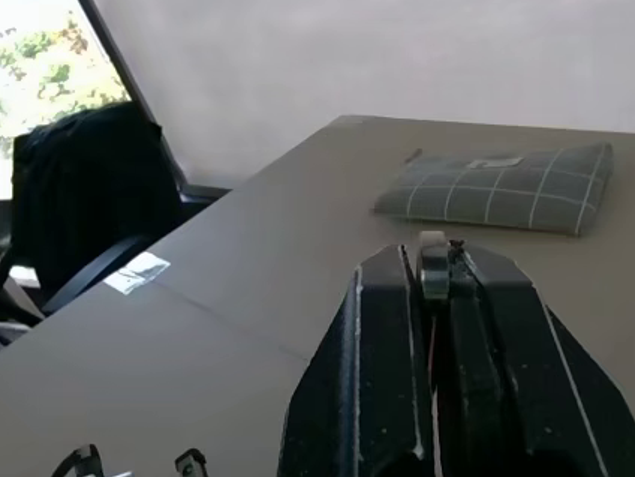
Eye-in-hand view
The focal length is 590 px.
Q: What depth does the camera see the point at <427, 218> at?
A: 55.8 centimetres
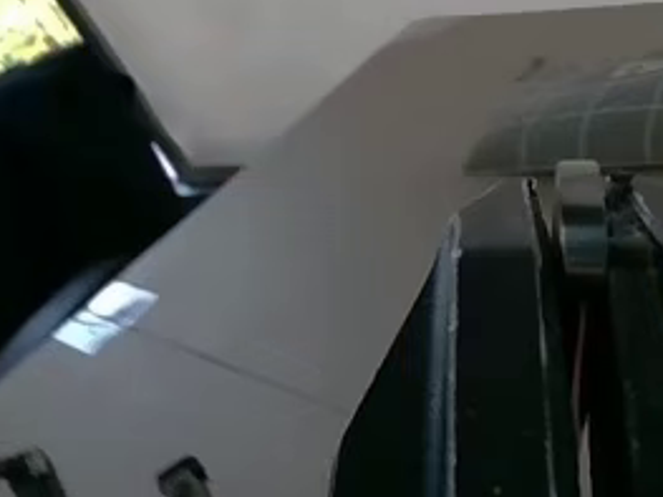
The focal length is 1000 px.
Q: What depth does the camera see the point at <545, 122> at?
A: 57.3 centimetres
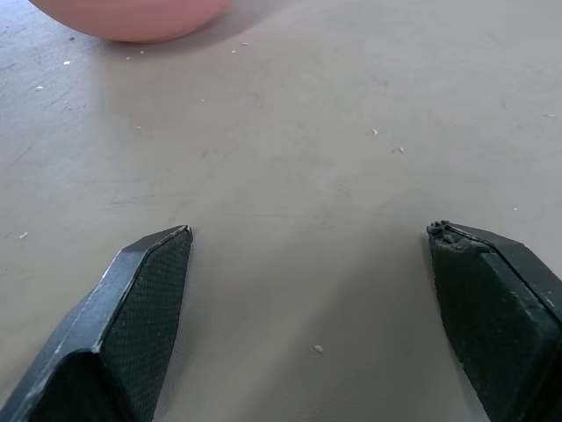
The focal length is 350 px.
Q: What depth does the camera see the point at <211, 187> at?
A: 11.6 centimetres
